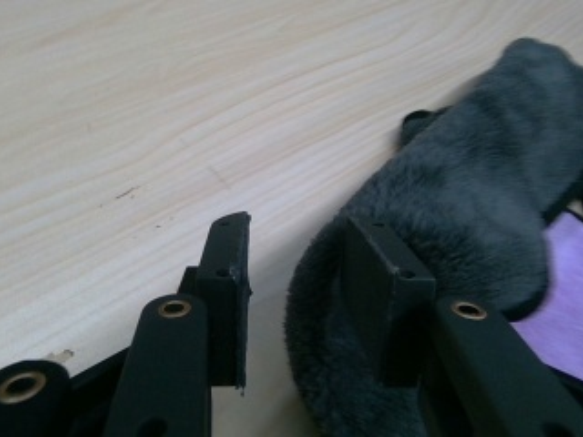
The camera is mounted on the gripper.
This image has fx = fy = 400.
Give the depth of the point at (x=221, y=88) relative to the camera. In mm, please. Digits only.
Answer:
249
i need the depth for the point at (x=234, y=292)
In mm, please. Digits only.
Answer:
77
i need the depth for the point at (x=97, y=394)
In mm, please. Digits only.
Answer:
63
